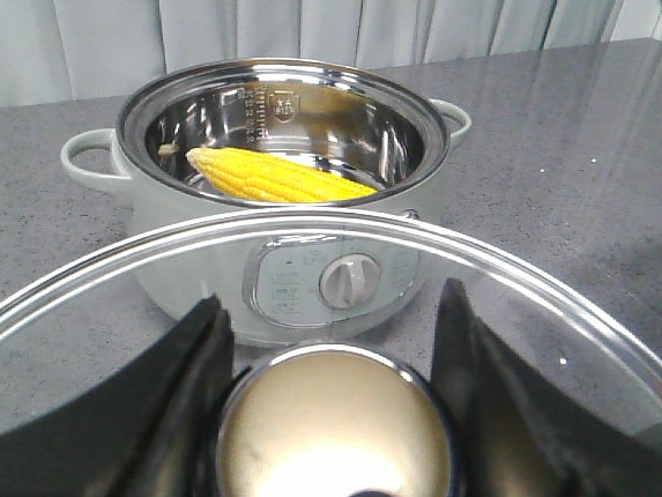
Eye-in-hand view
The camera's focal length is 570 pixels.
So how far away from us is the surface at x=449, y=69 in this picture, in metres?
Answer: 0.90 m
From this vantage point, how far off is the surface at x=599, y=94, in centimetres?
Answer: 85 cm
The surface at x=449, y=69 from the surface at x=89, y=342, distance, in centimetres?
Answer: 70 cm
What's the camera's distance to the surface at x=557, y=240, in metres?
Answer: 0.54 m
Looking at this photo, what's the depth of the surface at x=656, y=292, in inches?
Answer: 19 in
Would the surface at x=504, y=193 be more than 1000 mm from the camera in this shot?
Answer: no
